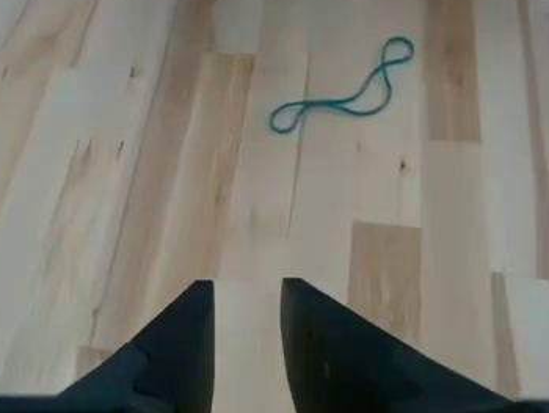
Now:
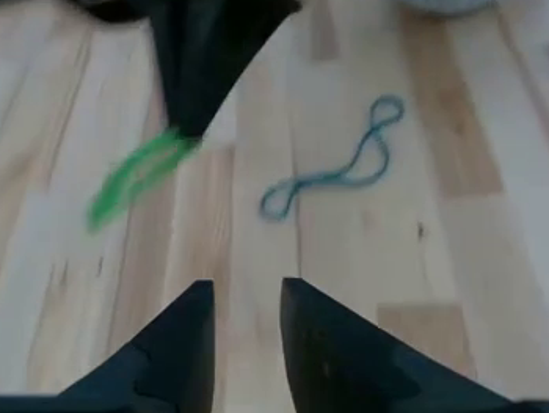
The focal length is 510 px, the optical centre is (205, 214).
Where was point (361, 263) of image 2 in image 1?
[348, 183]
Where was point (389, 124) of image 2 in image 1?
[398, 64]
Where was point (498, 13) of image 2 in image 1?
out of view
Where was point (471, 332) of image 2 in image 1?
[424, 252]
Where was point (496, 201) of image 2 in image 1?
[472, 150]
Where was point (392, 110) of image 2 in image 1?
[403, 51]
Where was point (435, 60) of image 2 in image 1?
[452, 9]
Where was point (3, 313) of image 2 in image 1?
[30, 177]
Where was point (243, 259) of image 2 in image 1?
[248, 164]
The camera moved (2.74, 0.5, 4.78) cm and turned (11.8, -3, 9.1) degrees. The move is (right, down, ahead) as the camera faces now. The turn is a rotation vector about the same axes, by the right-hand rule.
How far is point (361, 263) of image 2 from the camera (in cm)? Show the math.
Match in image 1: (348, 183)
Lens distortion: small
Corrected for the turn = (348, 183) rotated by (-11.8, 3, -9.1) degrees = (379, 264)
Parallax in x = 379 − 361 = 18 px
Pixels from centre = 379 − 205 = 174 px
Depth = (focal length × move right − pixels from centre × move ahead) / parallax = (510 × 2.74 − 174 × 4.78) / 18 = (1397.4 − 831.72) / 18 = 565.68 / 18 = 31.4 cm
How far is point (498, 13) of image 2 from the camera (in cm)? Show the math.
Match in image 1: out of view, so can't triangulate
Estimated depth ≈ 42.1 cm
